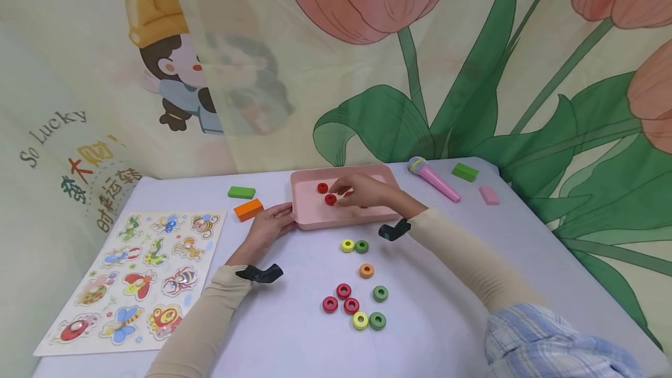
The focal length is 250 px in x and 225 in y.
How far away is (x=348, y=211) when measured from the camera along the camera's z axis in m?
0.606

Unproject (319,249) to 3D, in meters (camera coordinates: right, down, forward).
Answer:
(-0.038, 0.144, 0.534)

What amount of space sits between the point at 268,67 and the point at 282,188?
322mm

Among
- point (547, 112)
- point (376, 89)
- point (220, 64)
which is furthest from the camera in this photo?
point (547, 112)

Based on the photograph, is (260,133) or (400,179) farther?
(400,179)

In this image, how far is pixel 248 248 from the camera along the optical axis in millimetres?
441

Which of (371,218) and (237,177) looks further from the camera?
(237,177)

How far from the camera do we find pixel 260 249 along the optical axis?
0.454 m

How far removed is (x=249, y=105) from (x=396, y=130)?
0.370m

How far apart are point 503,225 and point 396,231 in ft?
1.060

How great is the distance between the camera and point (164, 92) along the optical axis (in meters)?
0.490

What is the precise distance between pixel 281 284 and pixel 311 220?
16.7 centimetres

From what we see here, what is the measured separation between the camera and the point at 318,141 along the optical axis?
0.646m

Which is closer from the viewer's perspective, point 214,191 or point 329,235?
point 329,235

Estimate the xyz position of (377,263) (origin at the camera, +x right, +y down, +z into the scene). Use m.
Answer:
(0.084, 0.174, 0.519)

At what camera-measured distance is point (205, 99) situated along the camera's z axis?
0.518 m

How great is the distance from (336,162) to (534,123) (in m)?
0.526

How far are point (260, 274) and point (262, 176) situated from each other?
0.358 m

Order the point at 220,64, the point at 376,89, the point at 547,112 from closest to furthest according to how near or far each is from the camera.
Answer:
the point at 220,64
the point at 376,89
the point at 547,112

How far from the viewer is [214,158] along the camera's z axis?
64.0 centimetres

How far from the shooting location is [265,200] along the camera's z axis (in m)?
0.632

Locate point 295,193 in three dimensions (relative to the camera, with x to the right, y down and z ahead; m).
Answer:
(-0.108, 0.011, 0.638)

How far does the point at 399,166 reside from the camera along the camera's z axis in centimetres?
73.6
